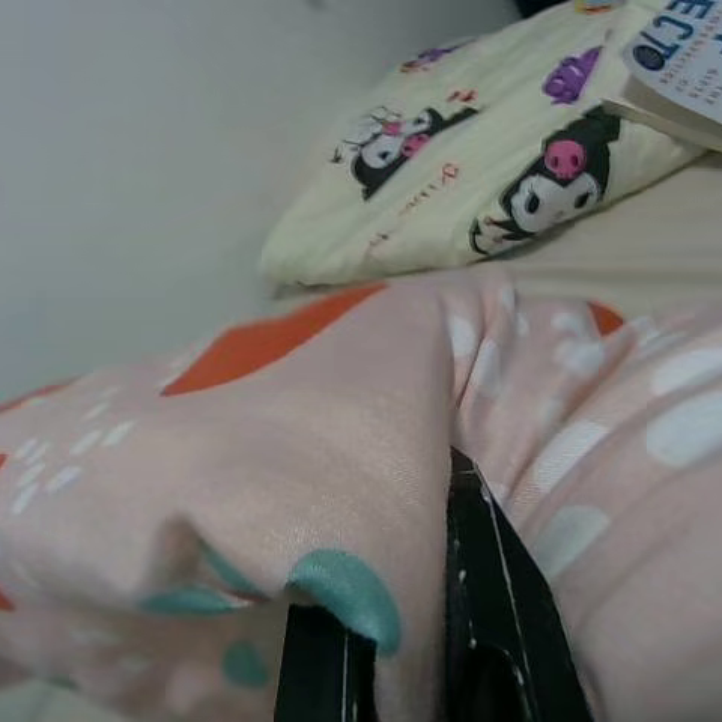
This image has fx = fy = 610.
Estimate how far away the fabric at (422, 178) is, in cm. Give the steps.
True size ≈ 55.3 cm
Edges: (262, 264), (624, 71)
Apparent size = √((624 − 262)² + (264 − 71)²) = 410 px
Distance = focal length × true size / apparent size = 610 × 55.3 / 410 = 82.3 cm
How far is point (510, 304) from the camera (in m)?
0.13
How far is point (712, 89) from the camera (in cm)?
57.8
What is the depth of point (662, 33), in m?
0.62
